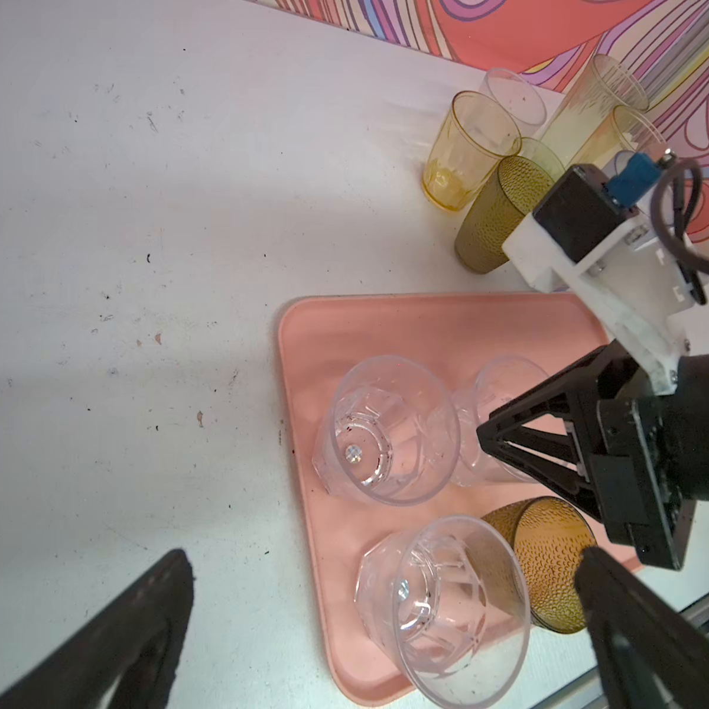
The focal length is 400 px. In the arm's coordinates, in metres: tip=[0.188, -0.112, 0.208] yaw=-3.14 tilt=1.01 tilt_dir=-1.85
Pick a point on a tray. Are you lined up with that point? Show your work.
Tray: pixel (449, 333)
Where the gripper would land if lowered vertically: (260, 570)
Gap right in the image: about 0.153 m
Gap up in the image: about 0.192 m
Image right, in the arm's axes = (cos(yaw), sin(yaw)) = (cos(-3.14), sin(-3.14)) = (-1.000, -0.002)
Image up, in the arm's axes = (-sin(yaw), cos(yaw)) = (0.002, -1.000)
Move = gap right * image right + gap up * image up = 0.153 * (-1.000, -0.002) + 0.192 * (0.002, -1.000) = (-0.153, -0.192) m
Target = tip + move = (0.188, -0.112) + (-0.153, -0.192) = (0.035, -0.304) m
Length of the move = sqrt((-0.153)^2 + (-0.192)^2) = 0.246 m
Lined up (within 0.02 m)? 0.246 >= 0.02, so no
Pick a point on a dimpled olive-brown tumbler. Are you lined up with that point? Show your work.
Dimpled olive-brown tumbler: pixel (548, 535)
Where the gripper would land if lowered vertically: (260, 570)
Gap right in the image: about 0.165 m
Gap up in the image: about 0.018 m
Image right, in the arm's axes = (cos(yaw), sin(yaw)) = (cos(-3.14), sin(-3.14)) = (-1.000, -0.002)
Image up, in the arm's axes = (-sin(yaw), cos(yaw)) = (0.002, -1.000)
Move = gap right * image right + gap up * image up = 0.165 * (-1.000, -0.002) + 0.018 * (0.002, -1.000) = (-0.165, -0.018) m
Target = tip + move = (0.188, -0.112) + (-0.165, -0.018) = (0.023, -0.130) m
Length of the move = sqrt((-0.165)^2 + (-0.018)^2) = 0.166 m
Lined up (within 0.02 m)? 0.166 >= 0.02, so no
